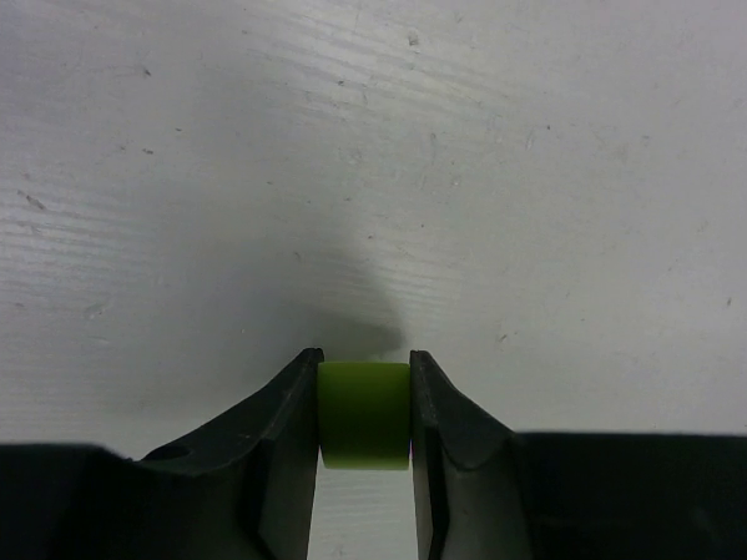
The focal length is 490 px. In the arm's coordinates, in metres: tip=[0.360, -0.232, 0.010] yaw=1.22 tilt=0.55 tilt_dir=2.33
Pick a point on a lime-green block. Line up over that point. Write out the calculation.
Lime-green block: pixel (364, 414)
Where the gripper would land: (361, 383)
Error right in the image ≈ -0.005 m
Error up in the image ≈ 0.004 m
Image right, in the arm's axes = (cos(yaw), sin(yaw)) = (cos(1.22), sin(1.22)) = (0.344, 0.939)
Image up, in the arm's axes = (-sin(yaw), cos(yaw)) = (-0.939, 0.344)
Move = error right × image right + error up × image up = -0.005 × (0.344, 0.939) + 0.004 × (-0.939, 0.344) = (-0.005, -0.003) m
New position = tip + move = (0.360, -0.232) + (-0.005, -0.003) = (0.355, -0.235) m
Distance to move = √((-0.005)² + (-0.003)²) = 0.006 m
Already lined up (within 0.02 m)? 0.006 < 0.02, so yes
